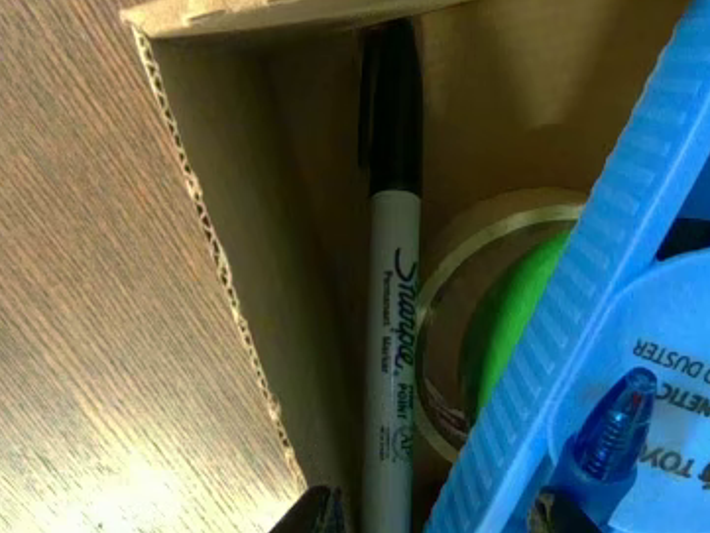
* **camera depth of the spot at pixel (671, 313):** 9 cm
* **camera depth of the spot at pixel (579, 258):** 10 cm
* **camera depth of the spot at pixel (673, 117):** 9 cm
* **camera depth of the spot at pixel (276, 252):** 13 cm
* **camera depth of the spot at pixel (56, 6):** 18 cm
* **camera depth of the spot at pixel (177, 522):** 23 cm
